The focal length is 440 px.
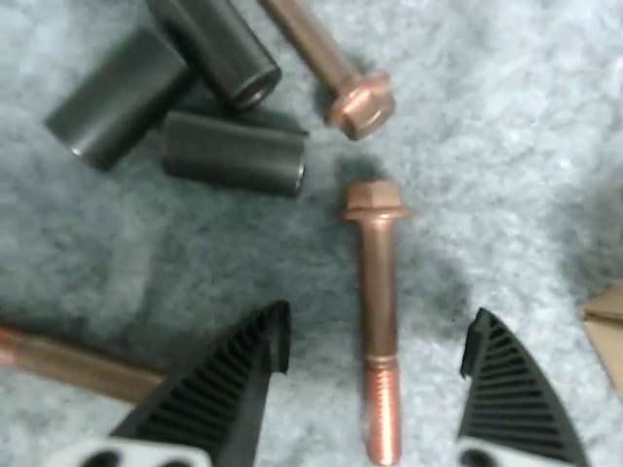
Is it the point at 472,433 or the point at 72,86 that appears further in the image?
the point at 72,86

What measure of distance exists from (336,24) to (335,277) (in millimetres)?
70

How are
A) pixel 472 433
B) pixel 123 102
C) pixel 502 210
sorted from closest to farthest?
pixel 472 433, pixel 123 102, pixel 502 210

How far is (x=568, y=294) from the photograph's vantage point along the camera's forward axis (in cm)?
12.8

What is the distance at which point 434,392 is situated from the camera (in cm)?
12.2

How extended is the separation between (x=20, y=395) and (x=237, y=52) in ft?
0.331

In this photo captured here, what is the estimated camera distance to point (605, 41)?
0.133 m

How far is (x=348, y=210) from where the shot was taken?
114 mm

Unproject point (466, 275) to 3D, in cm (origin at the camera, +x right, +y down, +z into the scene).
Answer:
(4.1, 1.2, 12.5)

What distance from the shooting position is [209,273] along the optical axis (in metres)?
0.116

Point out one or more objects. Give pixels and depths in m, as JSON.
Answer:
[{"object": "bolt", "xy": [377, 272], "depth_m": 0.114}]

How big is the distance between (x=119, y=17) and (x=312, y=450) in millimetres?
126

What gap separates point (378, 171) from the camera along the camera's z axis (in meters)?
0.123

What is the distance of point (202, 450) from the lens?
2.93 inches

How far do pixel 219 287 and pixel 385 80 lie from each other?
0.069m

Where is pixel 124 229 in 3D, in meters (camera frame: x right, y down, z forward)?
(-0.052, -0.001, 0.114)

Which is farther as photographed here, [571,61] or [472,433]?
[571,61]

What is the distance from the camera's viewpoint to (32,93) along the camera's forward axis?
0.370 ft
